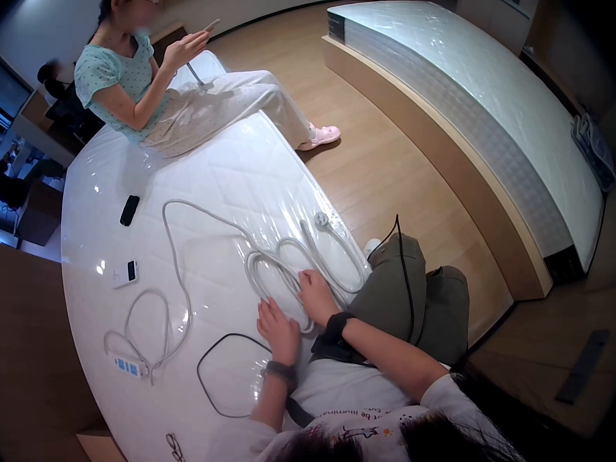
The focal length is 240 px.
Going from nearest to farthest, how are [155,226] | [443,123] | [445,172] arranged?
[155,226]
[443,123]
[445,172]

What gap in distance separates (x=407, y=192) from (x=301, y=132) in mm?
577

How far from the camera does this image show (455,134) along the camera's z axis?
0.84 metres

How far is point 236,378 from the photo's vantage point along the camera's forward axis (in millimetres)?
505

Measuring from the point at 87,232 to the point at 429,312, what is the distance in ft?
4.11

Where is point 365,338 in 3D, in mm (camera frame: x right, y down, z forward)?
(101, 183, 368)

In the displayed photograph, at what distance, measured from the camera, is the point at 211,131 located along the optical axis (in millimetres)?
677

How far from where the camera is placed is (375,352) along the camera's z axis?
34.5cm

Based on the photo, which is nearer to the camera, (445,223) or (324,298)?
(324,298)

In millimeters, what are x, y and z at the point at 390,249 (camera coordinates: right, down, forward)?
(189, 40, 519)

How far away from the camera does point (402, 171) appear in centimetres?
110.3

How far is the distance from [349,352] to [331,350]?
0.04 m

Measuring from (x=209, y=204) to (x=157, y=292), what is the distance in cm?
29.6

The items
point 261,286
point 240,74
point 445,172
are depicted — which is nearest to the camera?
point 261,286

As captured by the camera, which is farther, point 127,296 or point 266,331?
point 127,296

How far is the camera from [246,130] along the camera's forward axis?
693 millimetres

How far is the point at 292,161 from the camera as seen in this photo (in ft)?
2.09

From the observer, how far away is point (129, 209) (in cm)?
64.2

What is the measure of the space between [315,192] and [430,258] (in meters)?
0.69

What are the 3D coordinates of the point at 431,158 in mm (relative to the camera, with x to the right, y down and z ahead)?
(641, -373, 1060)

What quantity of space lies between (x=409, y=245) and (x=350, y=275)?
15.3 cm

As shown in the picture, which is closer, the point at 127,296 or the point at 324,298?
the point at 324,298

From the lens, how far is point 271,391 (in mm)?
361
